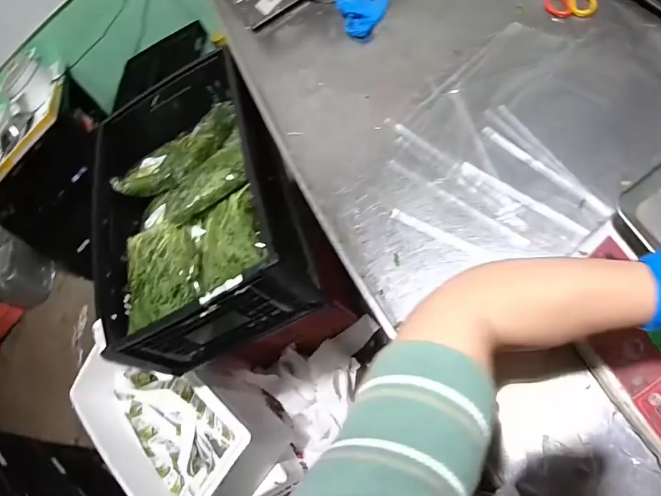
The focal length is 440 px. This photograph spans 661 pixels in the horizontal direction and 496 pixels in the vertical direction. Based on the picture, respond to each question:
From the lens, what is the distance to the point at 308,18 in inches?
35.53

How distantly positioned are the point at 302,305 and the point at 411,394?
0.58 meters

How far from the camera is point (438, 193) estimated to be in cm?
60.4

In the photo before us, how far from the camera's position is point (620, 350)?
0.41 metres

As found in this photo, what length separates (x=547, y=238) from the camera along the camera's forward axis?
20.74 inches

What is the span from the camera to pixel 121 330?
76.2 cm

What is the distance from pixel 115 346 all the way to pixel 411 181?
58.6 cm

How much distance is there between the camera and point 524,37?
664mm

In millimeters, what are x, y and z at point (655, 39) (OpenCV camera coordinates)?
(575, -376, 566)

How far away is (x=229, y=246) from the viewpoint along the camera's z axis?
29.09 inches

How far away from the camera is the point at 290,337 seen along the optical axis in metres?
1.27

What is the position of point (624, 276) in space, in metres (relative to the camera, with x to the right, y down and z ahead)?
(0.206, 0.025, 0.261)

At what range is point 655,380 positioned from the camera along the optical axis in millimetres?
370

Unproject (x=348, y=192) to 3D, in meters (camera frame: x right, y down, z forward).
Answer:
(0.026, -0.083, 0.660)
